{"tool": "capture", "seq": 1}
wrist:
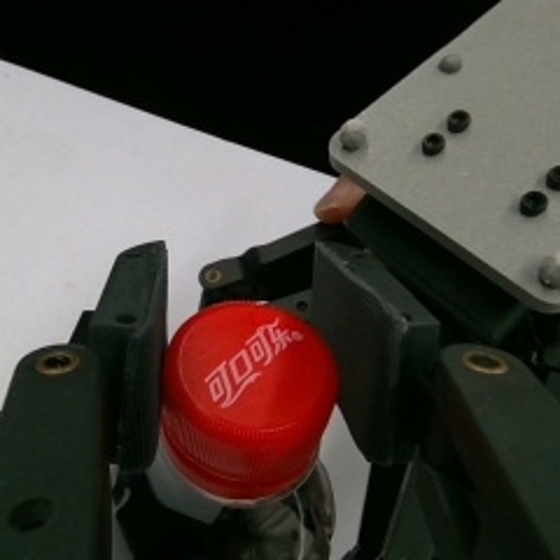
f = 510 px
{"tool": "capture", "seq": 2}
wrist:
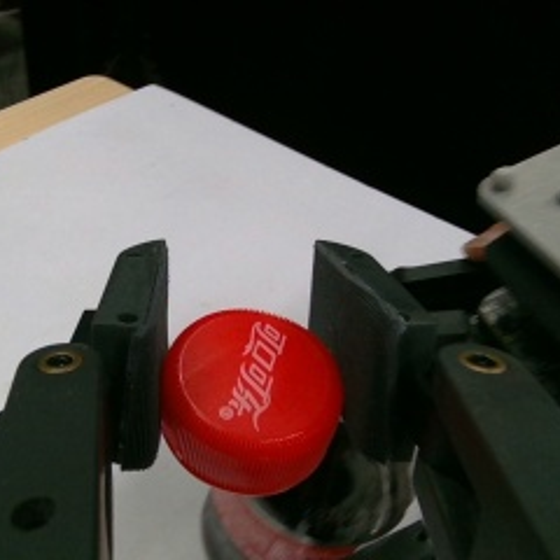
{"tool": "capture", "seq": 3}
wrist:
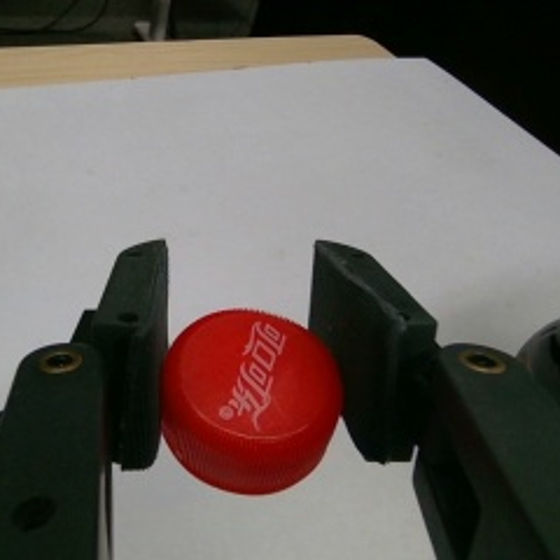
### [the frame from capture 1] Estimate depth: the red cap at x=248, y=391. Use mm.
91 mm

